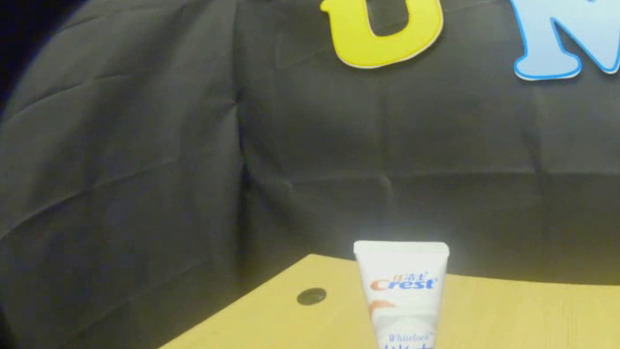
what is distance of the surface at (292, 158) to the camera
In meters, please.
0.784m.
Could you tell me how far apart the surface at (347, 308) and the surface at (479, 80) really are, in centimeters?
Around 48.5cm.
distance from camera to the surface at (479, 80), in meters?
The depth is 0.405m.
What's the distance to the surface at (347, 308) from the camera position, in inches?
15.0in.
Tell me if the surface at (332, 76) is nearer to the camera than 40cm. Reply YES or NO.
NO
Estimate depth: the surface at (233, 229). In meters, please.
The depth is 0.953m.
